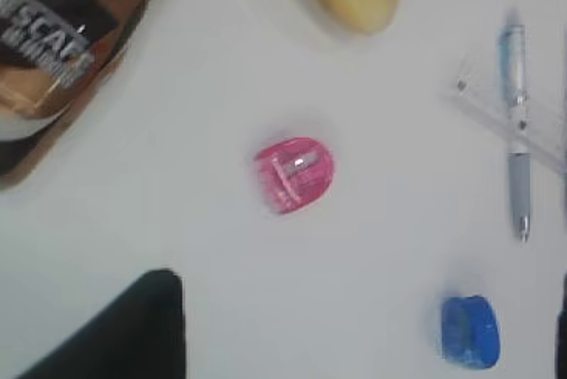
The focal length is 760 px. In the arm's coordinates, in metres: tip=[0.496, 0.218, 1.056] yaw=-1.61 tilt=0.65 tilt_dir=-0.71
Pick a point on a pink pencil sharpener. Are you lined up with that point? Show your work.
Pink pencil sharpener: pixel (294, 167)
Spot straight below the gripper: (115, 249)
Gap right in the picture ≈ 0.086 m
Gap up in the picture ≈ 0.042 m
Picture right, in the arm's axes = (cos(yaw), sin(yaw)) = (cos(-1.61), sin(-1.61)) = (-0.039, -0.999)
Picture up, in the arm's axes = (-sin(yaw), cos(yaw)) = (0.999, -0.039)
Move = gap right × picture right + gap up × picture up = 0.086 × (-0.039, -0.999) + 0.042 × (0.999, -0.039) = (0.039, -0.088) m
Target = tip + move = (0.496, 0.218) + (0.039, -0.088) = (0.535, 0.130) m
Length of the move = √(0.039² + (-0.088)²) = 0.096 m
Lined up (within 0.02 m)? 0.096 ≥ 0.02, so no
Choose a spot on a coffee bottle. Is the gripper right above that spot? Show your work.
Coffee bottle: pixel (6, 93)
Spot straight below the gripper: (115, 249)
Gap right in the picture ≈ -0.055 m
Gap up in the picture ≈ 0.066 m
Picture right, in the arm's axes = (cos(yaw), sin(yaw)) = (cos(-1.61), sin(-1.61)) = (-0.039, -0.999)
Picture up, in the arm's axes = (-sin(yaw), cos(yaw)) = (0.999, -0.039)
Move = gap right × picture right + gap up × picture up = -0.055 × (-0.039, -0.999) + 0.066 × (0.999, -0.039) = (0.068, 0.052) m
Target = tip + move = (0.496, 0.218) + (0.068, 0.052) = (0.564, 0.270) m
Length of the move = √(0.068² + 0.052²) = 0.086 m
Lined up (within 0.02 m)? 0.086 ≥ 0.02, so no
